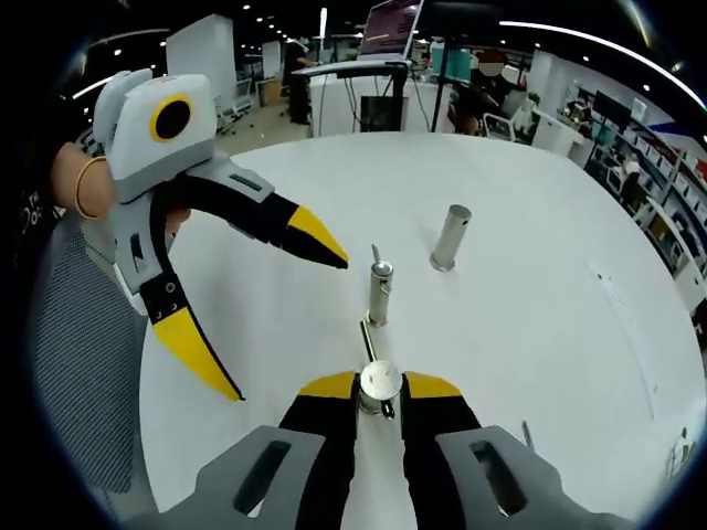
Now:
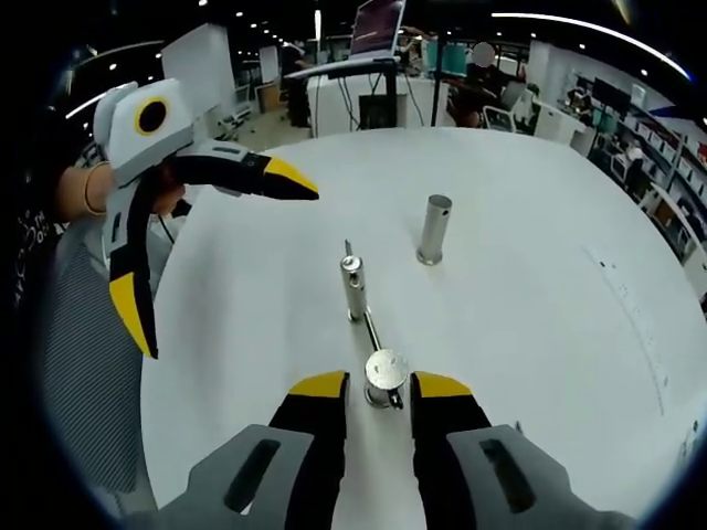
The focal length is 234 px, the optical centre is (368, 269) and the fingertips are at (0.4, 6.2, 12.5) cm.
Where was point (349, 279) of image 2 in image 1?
[379, 284]
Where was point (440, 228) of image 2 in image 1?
[456, 236]
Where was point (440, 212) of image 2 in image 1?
[460, 222]
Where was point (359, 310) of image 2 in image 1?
[380, 314]
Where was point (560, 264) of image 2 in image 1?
[562, 275]
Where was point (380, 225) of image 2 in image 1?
[393, 230]
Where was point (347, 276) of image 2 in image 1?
[376, 281]
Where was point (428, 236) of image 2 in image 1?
[443, 244]
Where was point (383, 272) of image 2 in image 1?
[401, 276]
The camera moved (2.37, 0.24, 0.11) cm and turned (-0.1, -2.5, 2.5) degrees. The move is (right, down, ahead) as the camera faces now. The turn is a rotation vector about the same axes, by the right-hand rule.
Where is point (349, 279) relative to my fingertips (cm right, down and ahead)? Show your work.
Match in image 1: (379, 284)
Lens distortion: small
With the camera's turn undone = (379, 284) rotated by (0.1, 2.5, -2.5) degrees = (390, 283)
Shift in x = 390 - 349 = 41 px
Pixels from centre = 390 - 368 = 22 px
Depth = (focal length * move right - pixels from centre * move ahead) / shift = (234 * 2.37 - 22 * 0.11) / 41 = (554.58 - 2.42) / 41 = 552.16 / 41 = 13.5 cm
Right of the camera = (x - centre x) * depth / focal length = (349 - 368) * 13.5 / 234 = -1.1 cm
Down from the camera = (y - centre y) * depth / focal length = (279 - 269) * 13.5 / 234 = 0.6 cm
Offset = (right, down, depth) - fingertips = (-1.1, 0.6, 13.5) - (0.4, 6.2, 12.5) = (-1.5, -5.6, 1.0) cm
Would closing now pinch that exact spot? no
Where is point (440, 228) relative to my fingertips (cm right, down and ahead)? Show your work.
Match in image 1: (456, 236)
Lens distortion: too large to triangulate
Depth ≈ 18.4 cm
Right of the camera ≈ 5.9 cm
Down from the camera ≈ -3.4 cm
Offset = (right, down, depth) - fingertips = (5.9, -3.4, 18.4) - (0.4, 6.2, 12.5) = (5.5, -9.6, 5.9) cm
Would closing now pinch that exact spot? no
